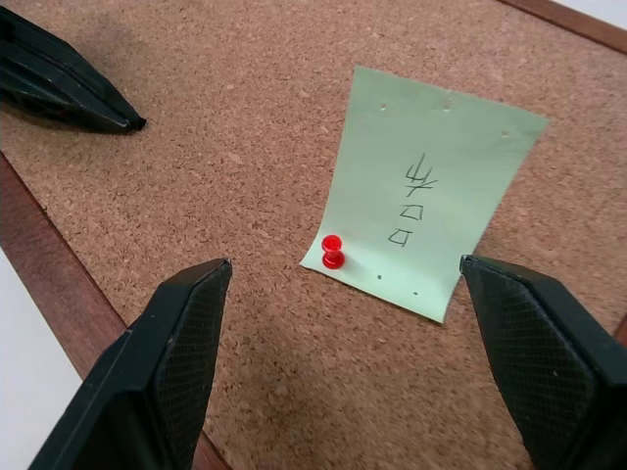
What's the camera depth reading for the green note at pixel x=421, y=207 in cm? Roughly 12.5 cm from the viewpoint.
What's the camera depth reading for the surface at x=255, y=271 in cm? Roughly 13.4 cm from the viewpoint.
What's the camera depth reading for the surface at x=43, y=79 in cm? Roughly 15.2 cm from the viewpoint.
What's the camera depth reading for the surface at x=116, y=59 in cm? Roughly 19.8 cm from the viewpoint.
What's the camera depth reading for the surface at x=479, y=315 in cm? Roughly 9.8 cm from the viewpoint.
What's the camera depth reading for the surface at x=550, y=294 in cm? Roughly 7.3 cm from the viewpoint.
